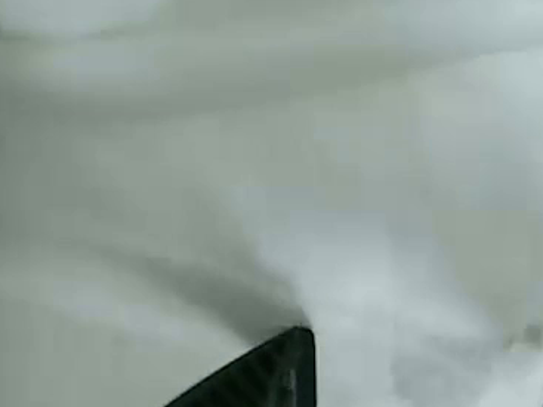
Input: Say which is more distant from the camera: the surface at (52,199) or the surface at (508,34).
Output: surface at (52,199)
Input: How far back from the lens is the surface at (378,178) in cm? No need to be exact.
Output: 11
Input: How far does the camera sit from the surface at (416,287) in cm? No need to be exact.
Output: 12
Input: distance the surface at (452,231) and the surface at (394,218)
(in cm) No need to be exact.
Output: 1
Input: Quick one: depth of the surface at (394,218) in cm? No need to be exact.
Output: 11
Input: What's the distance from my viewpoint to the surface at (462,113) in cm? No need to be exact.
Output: 10
